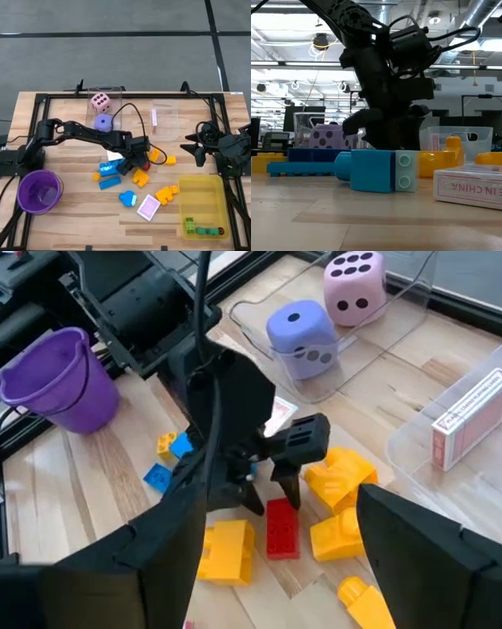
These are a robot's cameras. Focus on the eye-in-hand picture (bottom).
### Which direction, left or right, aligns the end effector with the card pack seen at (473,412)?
Right

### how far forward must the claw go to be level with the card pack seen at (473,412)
Roughly 21.3 cm

